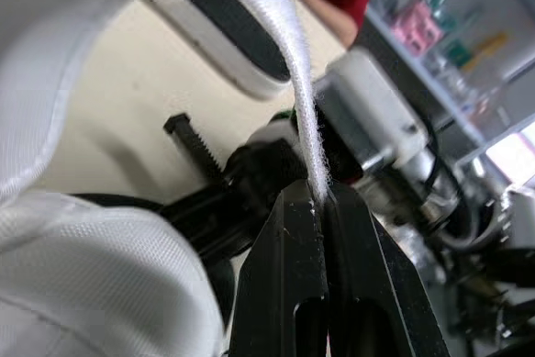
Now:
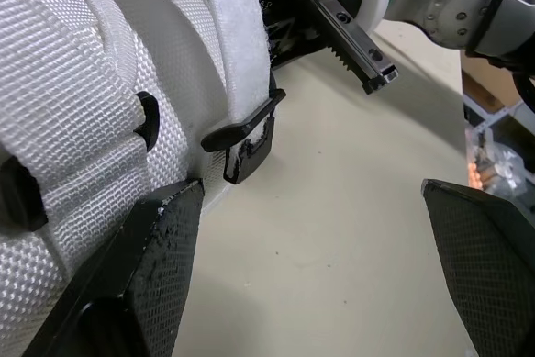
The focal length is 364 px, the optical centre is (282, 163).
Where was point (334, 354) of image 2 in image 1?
out of view
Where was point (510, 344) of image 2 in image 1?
on the gripper
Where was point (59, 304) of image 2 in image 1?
on the gripper
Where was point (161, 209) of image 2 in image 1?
on the gripper
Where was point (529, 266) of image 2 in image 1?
on the gripper
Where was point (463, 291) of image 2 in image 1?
on the gripper
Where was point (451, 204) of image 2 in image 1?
on the gripper
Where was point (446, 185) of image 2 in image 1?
on the gripper
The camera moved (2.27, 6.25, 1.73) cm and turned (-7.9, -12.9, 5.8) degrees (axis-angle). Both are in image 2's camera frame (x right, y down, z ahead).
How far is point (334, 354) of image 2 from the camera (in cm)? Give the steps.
Match in image 1: out of view, so can't triangulate
Estimated depth: about 14.2 cm
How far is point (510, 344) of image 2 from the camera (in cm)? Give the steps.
Match in image 1: it moves with the camera, so can't triangulate
Estimated depth: about 6.4 cm
